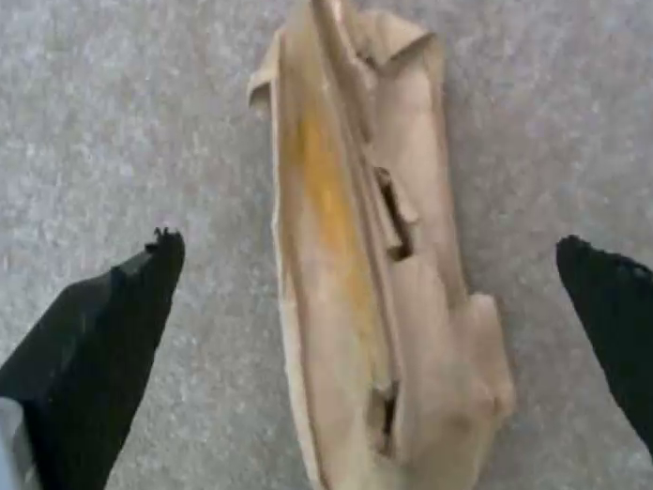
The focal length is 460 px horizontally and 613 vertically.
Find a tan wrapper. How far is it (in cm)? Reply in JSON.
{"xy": [372, 287], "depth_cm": 17.3}
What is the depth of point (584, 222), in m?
0.204
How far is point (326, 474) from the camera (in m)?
0.184
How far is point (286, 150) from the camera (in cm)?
19.2
